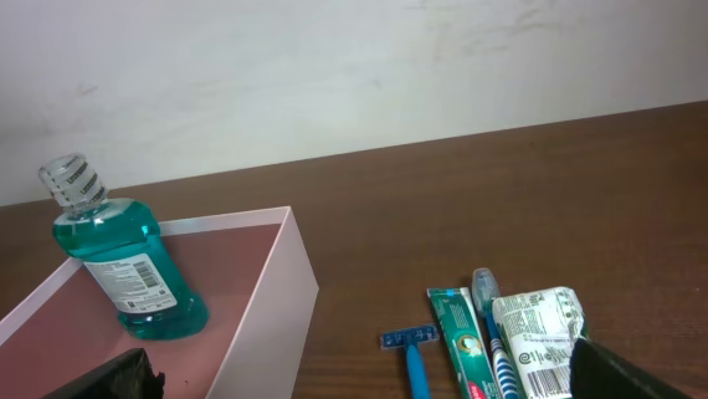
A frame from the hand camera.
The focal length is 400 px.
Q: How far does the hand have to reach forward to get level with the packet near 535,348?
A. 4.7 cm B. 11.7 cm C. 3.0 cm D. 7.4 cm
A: B
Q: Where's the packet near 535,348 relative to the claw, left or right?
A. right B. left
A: A
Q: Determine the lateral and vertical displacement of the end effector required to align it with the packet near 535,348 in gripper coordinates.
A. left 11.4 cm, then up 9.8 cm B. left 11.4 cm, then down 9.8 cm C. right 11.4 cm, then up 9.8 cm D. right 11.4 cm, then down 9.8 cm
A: D
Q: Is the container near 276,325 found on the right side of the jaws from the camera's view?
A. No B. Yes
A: A
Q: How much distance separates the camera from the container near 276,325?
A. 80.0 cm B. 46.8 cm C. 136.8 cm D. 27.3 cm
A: D
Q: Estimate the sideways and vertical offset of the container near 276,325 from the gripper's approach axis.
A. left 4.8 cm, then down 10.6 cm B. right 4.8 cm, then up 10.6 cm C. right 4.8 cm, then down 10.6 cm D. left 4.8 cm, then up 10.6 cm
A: A
